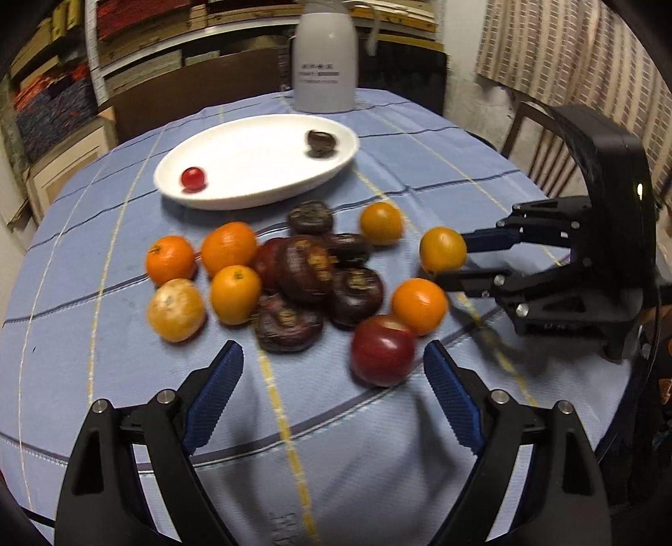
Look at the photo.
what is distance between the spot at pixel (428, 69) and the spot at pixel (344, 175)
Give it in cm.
151.1 centimetres.
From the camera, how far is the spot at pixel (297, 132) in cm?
35.2 centimetres.
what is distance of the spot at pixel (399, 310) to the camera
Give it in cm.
15.3 centimetres.
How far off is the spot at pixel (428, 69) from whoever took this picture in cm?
111.5 centimetres.
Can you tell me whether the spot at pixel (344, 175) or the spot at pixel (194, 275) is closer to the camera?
The spot at pixel (194, 275).
